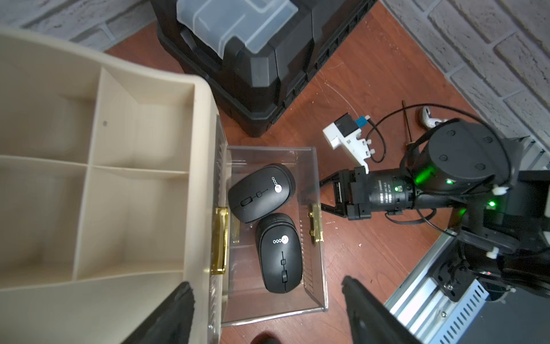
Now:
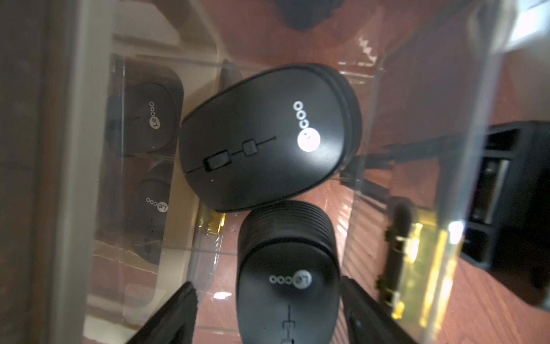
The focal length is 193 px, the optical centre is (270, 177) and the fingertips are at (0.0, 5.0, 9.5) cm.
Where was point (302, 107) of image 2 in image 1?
[274, 178]
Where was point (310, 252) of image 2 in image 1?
[286, 228]
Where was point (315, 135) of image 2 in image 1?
[280, 187]
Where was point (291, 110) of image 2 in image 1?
[271, 180]
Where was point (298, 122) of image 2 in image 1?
[273, 183]
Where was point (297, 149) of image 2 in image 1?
[275, 192]
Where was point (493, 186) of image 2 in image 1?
[339, 190]
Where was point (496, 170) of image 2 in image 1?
[338, 185]
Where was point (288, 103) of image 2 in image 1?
[269, 178]
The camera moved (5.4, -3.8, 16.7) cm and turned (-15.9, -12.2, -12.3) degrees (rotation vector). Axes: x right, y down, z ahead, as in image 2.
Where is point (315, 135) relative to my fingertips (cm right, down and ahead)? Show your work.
Same point in image 1: (280, 187)
Lens distortion: small
With the camera's turn undone = (280, 187) rotated by (15.9, 12.2, 12.3) degrees = (326, 139)
Disparity in x = 326 - 315 = 11 px
Pixels from centre = 326 - 270 = 56 px
Depth = (focal length × move right - pixels from centre × move ahead) / disparity = (193 × 5.4 - 56 × 16.7) / 11 = (1042.2 - 935.2) / 11 = 107 / 11 = 9.7 cm
Right of the camera ≈ 2.2 cm
Down from the camera ≈ -1.9 cm
From the fingertips = (right, down, depth) - fingertips = (2.2, -1.9, 9.7) - (0.0, 5.0, 9.5) = (2.2, -6.9, 0.2) cm
Is that point where the fingertips would close? no
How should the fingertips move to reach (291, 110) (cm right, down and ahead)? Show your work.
Same point in image 1: (271, 180)
Lens distortion: small, but non-square pixels can throw off triangulation
Estimated depth ≈ 9.0 cm
Right of the camera ≈ 1.0 cm
Down from the camera ≈ -2.9 cm
From the fingertips = (right, down, depth) - fingertips = (1.0, -2.9, 9.0) - (0.0, 5.0, 9.5) = (1.0, -7.9, -0.5) cm
Is that point where the fingertips would close? no
